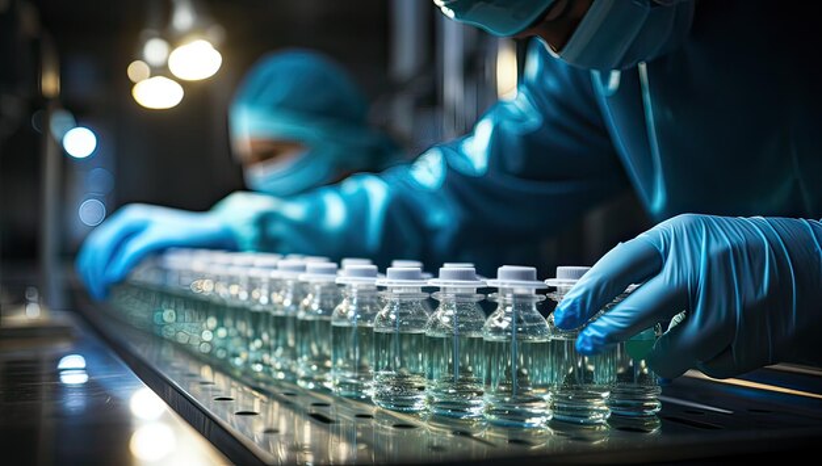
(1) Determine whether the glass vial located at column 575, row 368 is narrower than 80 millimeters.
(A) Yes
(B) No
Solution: (A)
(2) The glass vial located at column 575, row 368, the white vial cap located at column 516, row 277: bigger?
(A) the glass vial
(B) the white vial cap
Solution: (A)
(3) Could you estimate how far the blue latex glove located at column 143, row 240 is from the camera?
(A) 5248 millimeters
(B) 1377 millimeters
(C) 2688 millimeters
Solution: (B)
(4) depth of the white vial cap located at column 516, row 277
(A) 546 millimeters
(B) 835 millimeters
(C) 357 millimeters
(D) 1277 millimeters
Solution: (B)
